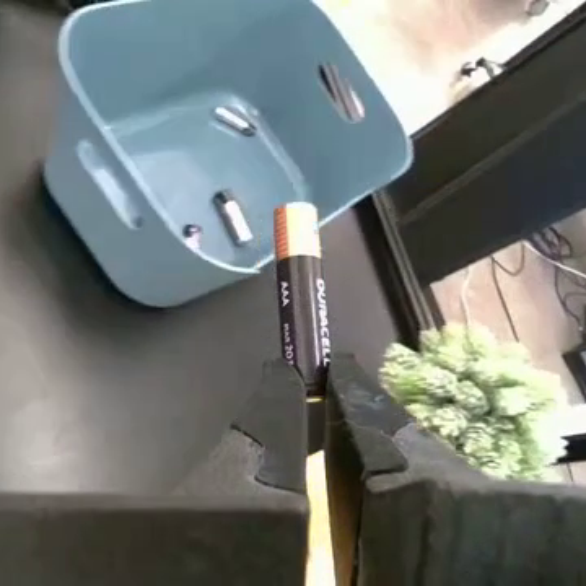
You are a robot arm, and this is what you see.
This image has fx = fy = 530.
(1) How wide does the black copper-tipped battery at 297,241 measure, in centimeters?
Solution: 1.0 cm.
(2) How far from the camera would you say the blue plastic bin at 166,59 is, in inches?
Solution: 16.7 in.
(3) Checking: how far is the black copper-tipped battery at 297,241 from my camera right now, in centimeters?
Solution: 11.6 cm.
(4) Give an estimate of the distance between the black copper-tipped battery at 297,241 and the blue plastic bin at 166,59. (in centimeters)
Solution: 36.2 cm.
